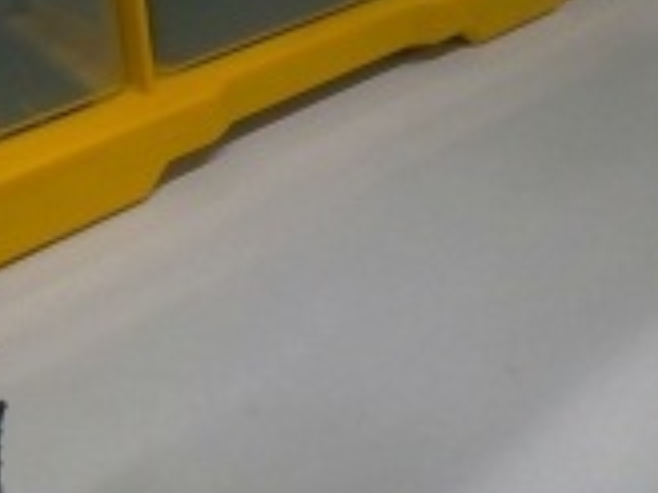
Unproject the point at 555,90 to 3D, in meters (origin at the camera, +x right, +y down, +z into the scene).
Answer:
(0.078, -0.053, 0.303)

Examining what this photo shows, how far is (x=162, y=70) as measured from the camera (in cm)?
23.7

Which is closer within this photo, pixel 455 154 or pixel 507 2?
pixel 455 154

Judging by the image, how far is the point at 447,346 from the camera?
0.685ft

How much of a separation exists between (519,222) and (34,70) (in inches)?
5.25

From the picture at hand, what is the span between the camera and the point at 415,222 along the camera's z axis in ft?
0.81

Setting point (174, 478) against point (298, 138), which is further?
point (298, 138)

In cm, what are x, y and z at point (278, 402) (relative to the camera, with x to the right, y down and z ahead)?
(-1.1, 3.5, 19.4)

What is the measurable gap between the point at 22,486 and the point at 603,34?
26.6 cm

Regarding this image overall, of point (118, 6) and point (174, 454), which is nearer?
point (174, 454)

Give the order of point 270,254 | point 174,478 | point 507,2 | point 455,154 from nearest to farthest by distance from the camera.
point 174,478 → point 270,254 → point 455,154 → point 507,2

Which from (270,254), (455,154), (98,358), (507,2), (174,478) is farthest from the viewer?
(507,2)

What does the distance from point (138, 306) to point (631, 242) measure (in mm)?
134

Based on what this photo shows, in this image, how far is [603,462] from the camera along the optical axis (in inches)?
7.20

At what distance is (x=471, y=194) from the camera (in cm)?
25.6

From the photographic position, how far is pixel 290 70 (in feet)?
0.86

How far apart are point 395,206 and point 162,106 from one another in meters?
0.07

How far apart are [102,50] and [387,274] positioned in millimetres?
91

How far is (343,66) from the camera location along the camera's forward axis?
0.911 feet

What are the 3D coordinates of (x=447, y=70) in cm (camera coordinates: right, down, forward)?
(4.2, -6.1, 31.1)

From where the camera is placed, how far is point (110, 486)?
17.5cm

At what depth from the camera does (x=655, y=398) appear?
0.648ft
